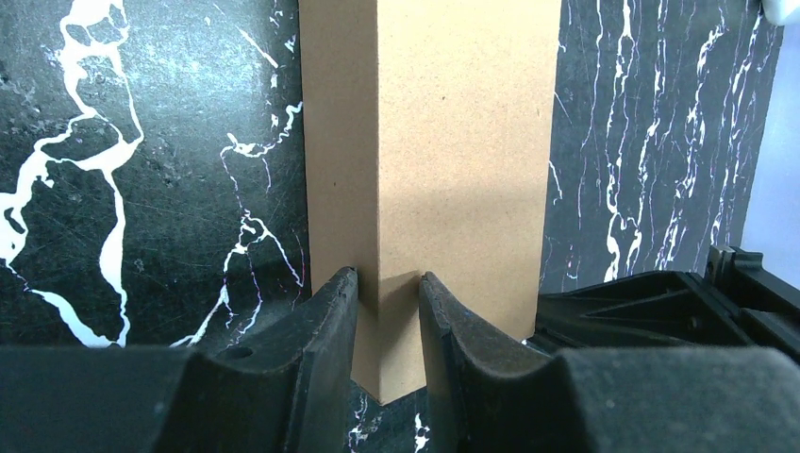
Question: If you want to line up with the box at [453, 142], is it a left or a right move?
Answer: right

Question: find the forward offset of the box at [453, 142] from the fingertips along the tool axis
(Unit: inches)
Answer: 1.4 in

